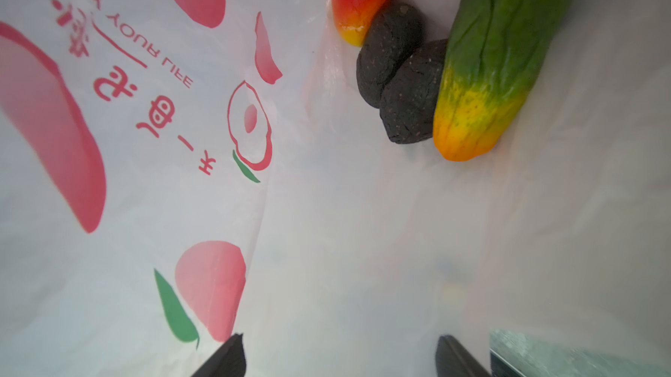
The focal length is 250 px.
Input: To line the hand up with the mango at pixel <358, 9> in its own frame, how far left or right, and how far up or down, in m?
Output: Move the gripper 0.018 m right and 0.130 m up.
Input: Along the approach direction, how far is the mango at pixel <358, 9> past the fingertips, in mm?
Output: Around 192 mm forward.
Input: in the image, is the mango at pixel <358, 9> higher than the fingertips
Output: Yes.
